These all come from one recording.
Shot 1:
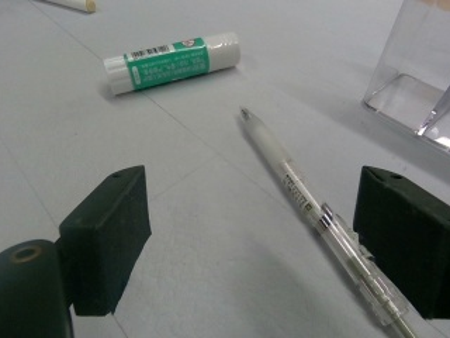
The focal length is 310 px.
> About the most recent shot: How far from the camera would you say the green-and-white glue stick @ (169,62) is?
The depth is 21 centimetres.
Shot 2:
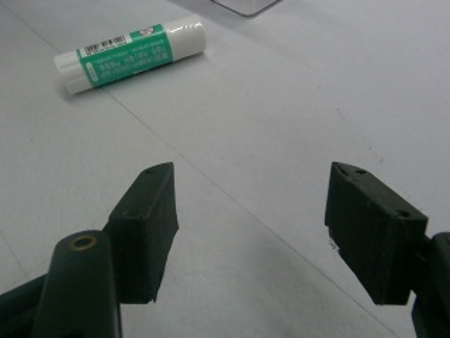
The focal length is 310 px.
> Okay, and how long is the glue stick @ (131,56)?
Somewhere around 10 centimetres.
